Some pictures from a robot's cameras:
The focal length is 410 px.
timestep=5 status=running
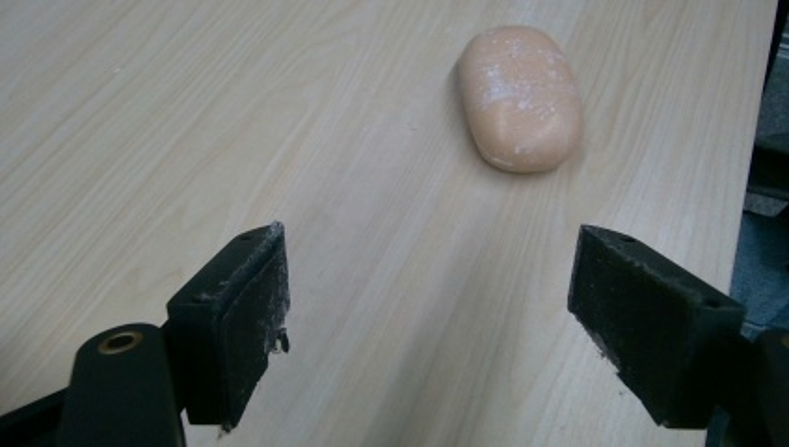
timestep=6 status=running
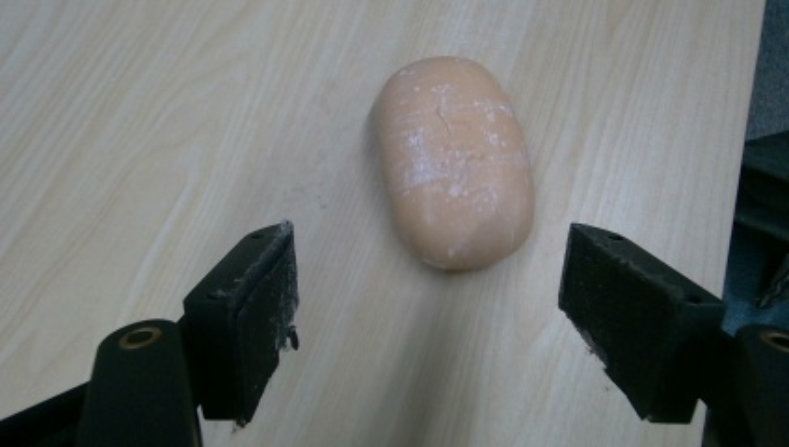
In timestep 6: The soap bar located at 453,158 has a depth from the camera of 15.0 centimeters.
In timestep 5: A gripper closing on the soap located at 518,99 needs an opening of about 5.7 centimeters.
